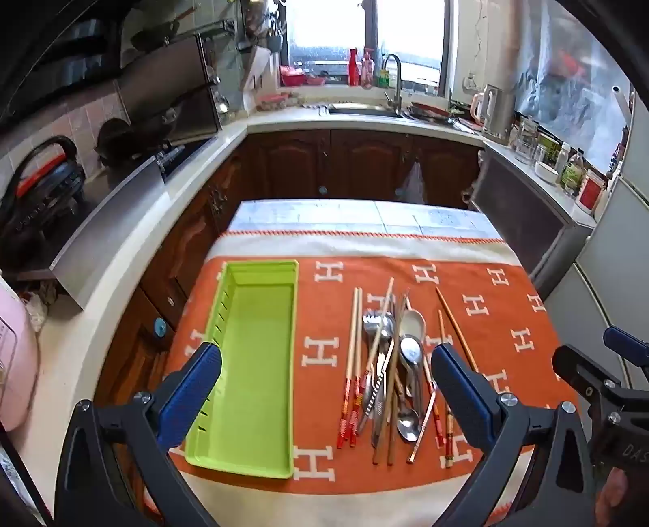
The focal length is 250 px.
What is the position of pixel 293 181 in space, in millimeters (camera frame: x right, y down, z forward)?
(-135, -427, 1076)

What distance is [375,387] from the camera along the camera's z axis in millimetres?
284

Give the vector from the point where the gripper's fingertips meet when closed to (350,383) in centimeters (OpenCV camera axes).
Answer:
(3.5, 10.3, 16.4)

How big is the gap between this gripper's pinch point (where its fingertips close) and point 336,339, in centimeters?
21.8

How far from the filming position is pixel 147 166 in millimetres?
392

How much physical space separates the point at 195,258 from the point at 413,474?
640 mm

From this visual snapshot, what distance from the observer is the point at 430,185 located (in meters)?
1.08

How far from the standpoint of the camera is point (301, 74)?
111.7 centimetres

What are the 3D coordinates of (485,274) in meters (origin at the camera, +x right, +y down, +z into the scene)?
(0.327, -0.002, 0.425)

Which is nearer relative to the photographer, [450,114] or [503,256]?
[503,256]

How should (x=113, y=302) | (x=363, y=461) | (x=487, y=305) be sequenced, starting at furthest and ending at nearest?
(x=487, y=305), (x=113, y=302), (x=363, y=461)

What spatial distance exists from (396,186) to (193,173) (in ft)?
2.94

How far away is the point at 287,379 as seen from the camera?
29.8cm

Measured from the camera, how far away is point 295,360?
0.32m

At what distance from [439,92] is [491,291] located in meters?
1.53

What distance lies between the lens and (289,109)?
1106 mm

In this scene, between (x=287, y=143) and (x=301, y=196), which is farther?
(x=301, y=196)

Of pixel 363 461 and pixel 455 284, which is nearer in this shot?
pixel 363 461

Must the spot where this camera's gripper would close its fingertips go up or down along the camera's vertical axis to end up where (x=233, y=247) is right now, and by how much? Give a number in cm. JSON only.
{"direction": "up", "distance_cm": 9.0}

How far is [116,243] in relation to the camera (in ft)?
1.07

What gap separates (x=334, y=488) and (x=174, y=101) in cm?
87.7

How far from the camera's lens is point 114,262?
1.025 feet

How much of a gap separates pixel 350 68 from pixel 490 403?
5.389ft

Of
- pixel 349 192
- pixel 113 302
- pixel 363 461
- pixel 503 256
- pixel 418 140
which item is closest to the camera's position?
pixel 363 461

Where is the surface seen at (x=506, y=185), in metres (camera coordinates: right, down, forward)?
(0.760, -0.373, 0.776)

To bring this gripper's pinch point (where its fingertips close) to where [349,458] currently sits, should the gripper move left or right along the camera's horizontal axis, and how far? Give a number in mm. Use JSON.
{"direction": "right", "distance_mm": 31}

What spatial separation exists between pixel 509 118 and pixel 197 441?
5.019ft
